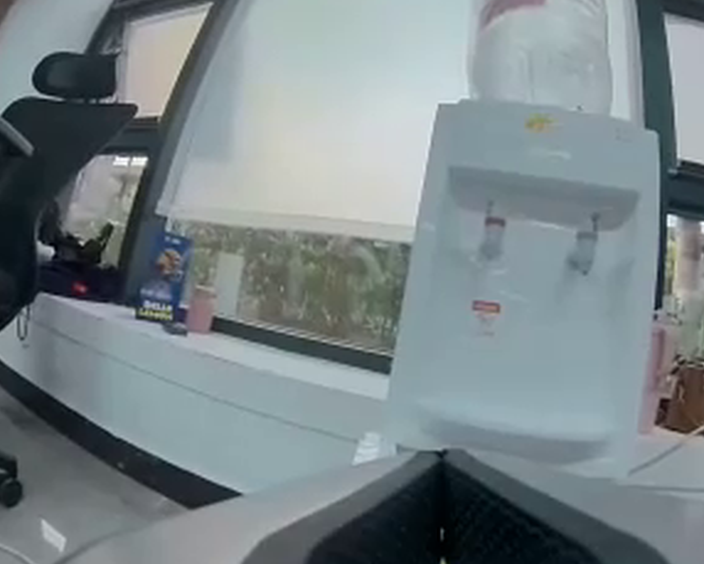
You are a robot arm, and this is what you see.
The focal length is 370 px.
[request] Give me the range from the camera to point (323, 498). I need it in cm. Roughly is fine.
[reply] 8 cm
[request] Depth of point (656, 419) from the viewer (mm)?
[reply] 646 mm
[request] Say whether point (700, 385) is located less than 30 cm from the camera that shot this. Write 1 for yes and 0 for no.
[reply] 0
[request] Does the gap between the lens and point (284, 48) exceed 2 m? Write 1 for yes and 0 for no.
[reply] 0
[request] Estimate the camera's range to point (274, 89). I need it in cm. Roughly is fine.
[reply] 135 cm
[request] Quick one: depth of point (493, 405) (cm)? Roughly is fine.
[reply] 40 cm
